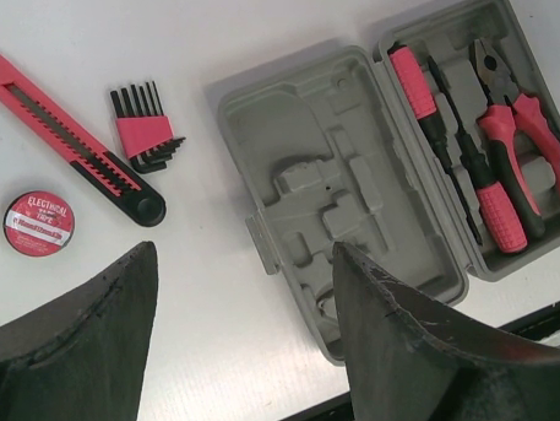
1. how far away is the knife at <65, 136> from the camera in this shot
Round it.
Roughly 30 cm.
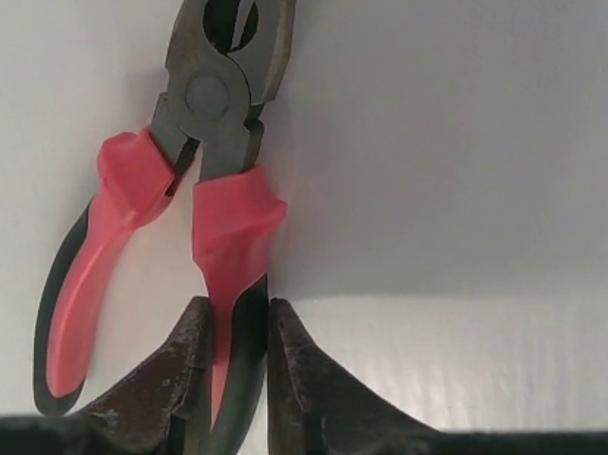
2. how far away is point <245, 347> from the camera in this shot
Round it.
Roughly 14 cm.
